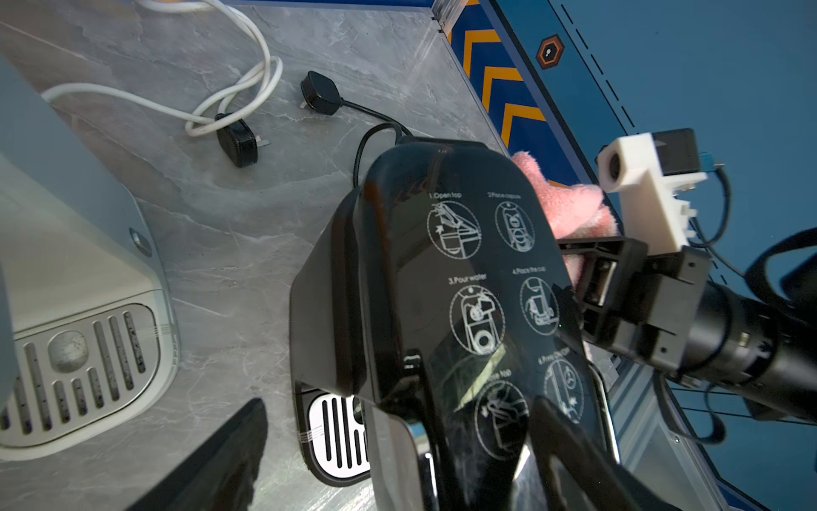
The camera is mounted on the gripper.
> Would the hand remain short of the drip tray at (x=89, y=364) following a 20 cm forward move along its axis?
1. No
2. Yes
1. No
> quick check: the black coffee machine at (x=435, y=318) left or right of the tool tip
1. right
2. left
1. right
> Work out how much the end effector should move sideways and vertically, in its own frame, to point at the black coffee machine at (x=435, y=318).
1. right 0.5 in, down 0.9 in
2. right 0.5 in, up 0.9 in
2. right 0.5 in, up 0.9 in
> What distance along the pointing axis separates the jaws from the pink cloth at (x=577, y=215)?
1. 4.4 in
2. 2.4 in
1. 4.4 in
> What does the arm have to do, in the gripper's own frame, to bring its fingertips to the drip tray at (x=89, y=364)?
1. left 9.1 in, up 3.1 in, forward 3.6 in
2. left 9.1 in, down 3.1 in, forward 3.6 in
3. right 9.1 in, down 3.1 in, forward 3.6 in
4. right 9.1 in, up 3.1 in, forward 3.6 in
2. left 9.1 in, down 3.1 in, forward 3.6 in
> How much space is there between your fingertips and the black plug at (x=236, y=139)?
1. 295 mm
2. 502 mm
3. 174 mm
1. 295 mm
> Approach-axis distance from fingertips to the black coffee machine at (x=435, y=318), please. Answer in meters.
0.017 m
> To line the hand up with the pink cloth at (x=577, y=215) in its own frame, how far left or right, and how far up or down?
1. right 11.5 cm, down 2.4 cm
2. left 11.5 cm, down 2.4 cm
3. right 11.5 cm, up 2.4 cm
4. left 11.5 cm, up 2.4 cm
3. right 11.5 cm, up 2.4 cm
